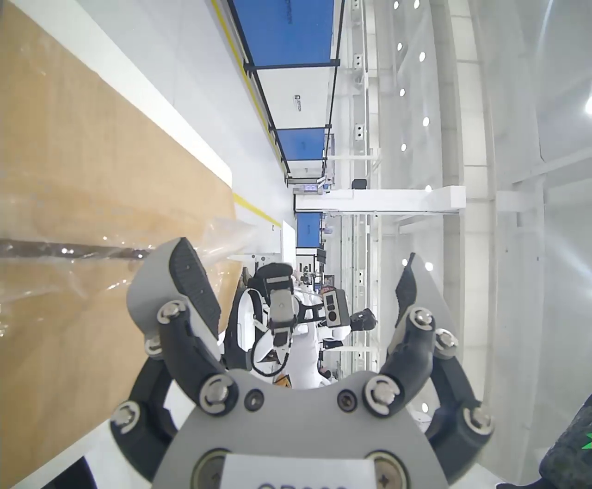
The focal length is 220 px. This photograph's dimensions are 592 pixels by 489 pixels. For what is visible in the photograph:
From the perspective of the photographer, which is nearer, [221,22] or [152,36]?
[152,36]

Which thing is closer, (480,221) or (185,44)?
(185,44)

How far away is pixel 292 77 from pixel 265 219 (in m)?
2.219

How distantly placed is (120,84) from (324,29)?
2.825m

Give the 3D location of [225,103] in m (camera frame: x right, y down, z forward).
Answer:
(-0.789, -1.449, 2.209)

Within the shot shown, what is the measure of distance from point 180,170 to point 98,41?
25.9cm

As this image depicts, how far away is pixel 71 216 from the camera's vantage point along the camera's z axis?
0.398 feet

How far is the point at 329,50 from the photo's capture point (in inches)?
97.83

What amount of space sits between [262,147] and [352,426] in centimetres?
407.2

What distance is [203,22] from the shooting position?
1667 millimetres

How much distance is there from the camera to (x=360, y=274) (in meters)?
6.741

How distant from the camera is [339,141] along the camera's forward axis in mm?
6012

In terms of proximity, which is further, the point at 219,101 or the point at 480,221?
the point at 480,221

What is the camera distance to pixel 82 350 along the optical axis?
12.8 cm

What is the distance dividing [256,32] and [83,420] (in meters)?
3.196

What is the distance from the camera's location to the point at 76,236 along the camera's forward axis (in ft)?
0.409

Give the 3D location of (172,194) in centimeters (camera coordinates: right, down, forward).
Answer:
(-13.0, -5.0, 21.9)

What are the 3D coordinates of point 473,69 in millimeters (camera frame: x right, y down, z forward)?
(3207, -3289, 3803)

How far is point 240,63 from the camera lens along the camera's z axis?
2567 mm

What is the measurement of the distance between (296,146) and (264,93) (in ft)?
5.708

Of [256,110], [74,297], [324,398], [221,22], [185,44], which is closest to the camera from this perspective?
[324,398]

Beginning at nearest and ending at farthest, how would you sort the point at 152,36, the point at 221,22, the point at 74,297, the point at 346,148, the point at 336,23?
the point at 74,297, the point at 152,36, the point at 221,22, the point at 336,23, the point at 346,148

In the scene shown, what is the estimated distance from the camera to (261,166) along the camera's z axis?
366.7 centimetres
